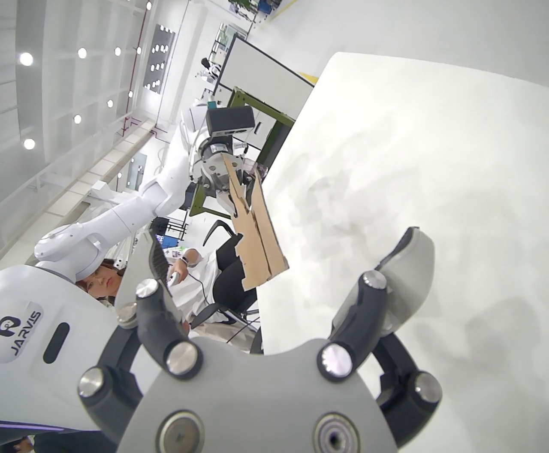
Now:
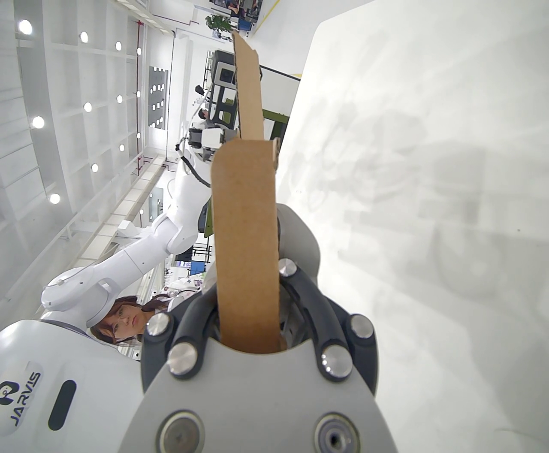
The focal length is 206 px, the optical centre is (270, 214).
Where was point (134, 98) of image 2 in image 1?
[133, 53]
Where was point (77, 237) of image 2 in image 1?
[46, 189]
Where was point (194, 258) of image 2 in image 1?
[167, 233]
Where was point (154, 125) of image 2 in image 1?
[149, 87]
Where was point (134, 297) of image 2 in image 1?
[111, 261]
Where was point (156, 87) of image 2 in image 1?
[159, 47]
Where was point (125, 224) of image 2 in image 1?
[100, 185]
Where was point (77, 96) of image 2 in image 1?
[73, 39]
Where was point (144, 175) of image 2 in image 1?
[129, 137]
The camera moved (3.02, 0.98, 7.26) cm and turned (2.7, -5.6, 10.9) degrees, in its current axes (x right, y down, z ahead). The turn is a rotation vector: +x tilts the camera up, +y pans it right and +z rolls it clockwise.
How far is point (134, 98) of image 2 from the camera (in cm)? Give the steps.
Same point in image 1: (133, 53)
Lens distortion: too large to triangulate
Depth by eye ≈ 611.8 cm
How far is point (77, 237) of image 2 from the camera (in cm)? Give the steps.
Same point in image 1: (46, 189)
Lens distortion: too large to triangulate
Depth by eye ≈ 468.5 cm
